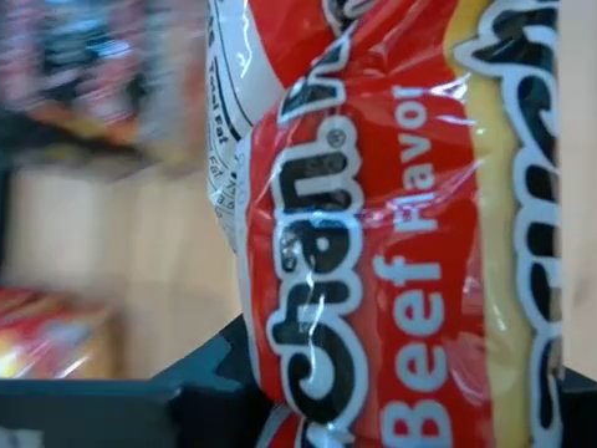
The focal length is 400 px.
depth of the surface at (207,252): 31.9 cm
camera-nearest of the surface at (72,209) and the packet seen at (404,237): The packet seen at (404,237)
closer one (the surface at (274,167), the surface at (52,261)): The surface at (274,167)
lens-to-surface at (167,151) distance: 29.8 cm
